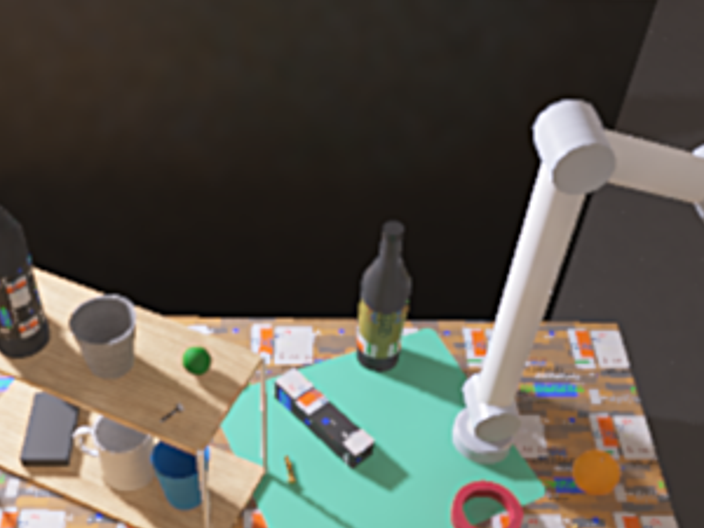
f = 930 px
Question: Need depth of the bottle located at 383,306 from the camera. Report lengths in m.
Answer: 1.48

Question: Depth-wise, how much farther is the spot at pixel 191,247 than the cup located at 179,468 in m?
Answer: 0.57

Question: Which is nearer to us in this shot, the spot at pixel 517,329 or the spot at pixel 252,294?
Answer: spot at pixel 517,329

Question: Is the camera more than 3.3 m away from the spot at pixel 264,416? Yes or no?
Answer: No

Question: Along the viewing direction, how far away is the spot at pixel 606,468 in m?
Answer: 1.41

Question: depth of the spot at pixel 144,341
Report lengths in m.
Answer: 1.24

